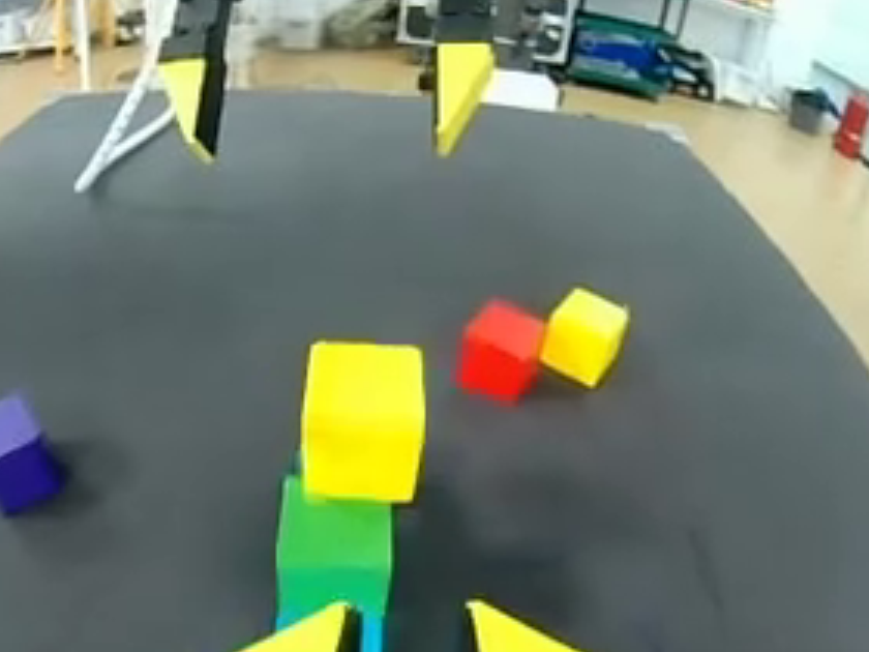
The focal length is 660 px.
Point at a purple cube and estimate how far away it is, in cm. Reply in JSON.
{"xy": [10, 454], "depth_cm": 20.4}
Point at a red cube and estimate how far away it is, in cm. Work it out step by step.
Location: (507, 339)
Edges: (487, 393), (515, 307)
Size in the image = √((515 - 487)² + (393 - 307)²) = 90 px
True size ≈ 4.1 cm
Distance from the camera = focal length × true size / size in the image = 660 × 4.1 / 90 = 30.1 cm
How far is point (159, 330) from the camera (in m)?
0.311
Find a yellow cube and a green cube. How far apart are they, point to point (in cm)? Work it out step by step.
Yellow cube: at (367, 386), depth ≈ 16.4 cm
Green cube: at (333, 541), depth ≈ 16.2 cm
Difference in the image plane ≈ 4.0 cm
Depth difference = 16.4 - 16.2 = 0.2 cm
Distance = √(difference in the image plane² + depth difference²) = √(4.0² + 0.2²) = 4.0 cm
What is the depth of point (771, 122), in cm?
371.9
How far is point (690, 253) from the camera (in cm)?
43.7
